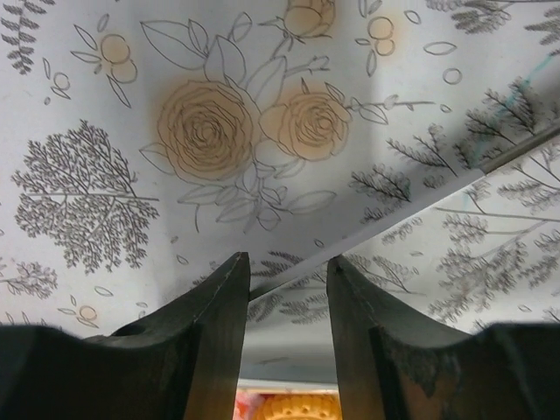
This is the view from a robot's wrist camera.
depth reading for the spot at pixel (x=552, y=200) - 0.152 metres
camera range gap the spot at pixel (x=288, y=152) over the spot at pixel (x=135, y=332) - 0.076 metres
the spot at pixel (x=203, y=343) observed depth - 0.073 metres
